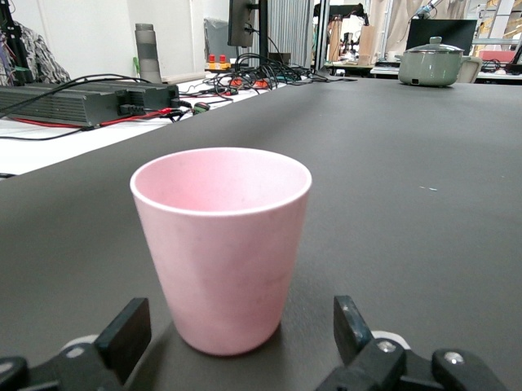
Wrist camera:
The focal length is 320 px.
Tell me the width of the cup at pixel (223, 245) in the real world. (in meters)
Roughly 0.06 m.
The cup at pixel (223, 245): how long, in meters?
Roughly 0.10 m.
